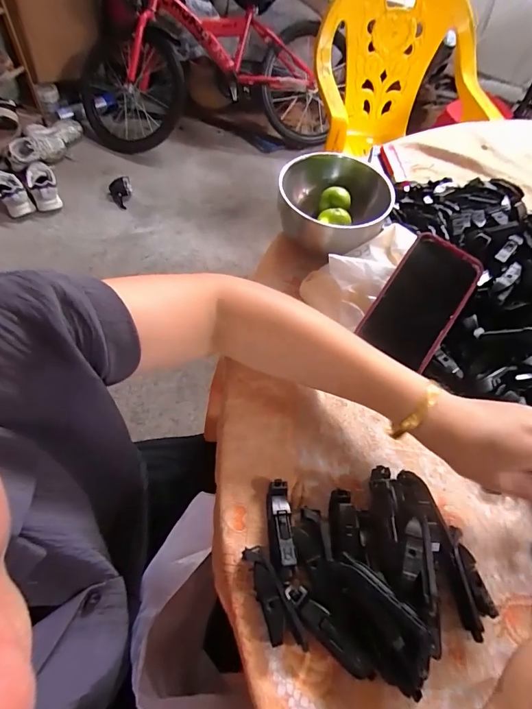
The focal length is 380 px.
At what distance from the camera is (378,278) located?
405mm

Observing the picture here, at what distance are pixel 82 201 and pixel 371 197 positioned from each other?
134.2cm

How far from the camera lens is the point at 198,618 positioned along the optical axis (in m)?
0.590

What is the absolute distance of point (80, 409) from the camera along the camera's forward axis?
0.910ft

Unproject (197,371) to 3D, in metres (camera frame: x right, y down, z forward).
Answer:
(-0.212, 0.052, 1.195)

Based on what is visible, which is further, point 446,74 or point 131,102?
point 446,74

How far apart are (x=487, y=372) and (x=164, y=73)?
1749mm

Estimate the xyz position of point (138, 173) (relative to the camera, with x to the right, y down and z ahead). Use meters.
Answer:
(-0.509, -0.722, 1.531)

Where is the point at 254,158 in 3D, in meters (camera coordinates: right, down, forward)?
(-0.053, -0.862, 1.694)

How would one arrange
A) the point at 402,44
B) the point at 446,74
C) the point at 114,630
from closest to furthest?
the point at 114,630 < the point at 402,44 < the point at 446,74

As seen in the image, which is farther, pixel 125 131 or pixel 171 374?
pixel 125 131

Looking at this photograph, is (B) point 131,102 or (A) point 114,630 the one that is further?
(B) point 131,102

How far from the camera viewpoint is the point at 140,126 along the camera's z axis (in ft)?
5.236

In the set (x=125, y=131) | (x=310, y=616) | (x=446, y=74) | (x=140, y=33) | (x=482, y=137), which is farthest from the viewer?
(x=446, y=74)

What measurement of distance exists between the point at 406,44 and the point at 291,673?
1.504 m

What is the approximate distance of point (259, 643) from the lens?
10.98 inches

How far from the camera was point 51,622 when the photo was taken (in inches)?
10.62

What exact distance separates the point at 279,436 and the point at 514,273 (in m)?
0.300

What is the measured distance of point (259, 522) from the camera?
318mm

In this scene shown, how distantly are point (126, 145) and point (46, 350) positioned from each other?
64.64 inches

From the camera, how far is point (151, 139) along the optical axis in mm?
1572

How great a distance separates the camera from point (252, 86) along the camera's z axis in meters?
1.529

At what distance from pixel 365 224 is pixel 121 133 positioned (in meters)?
1.611
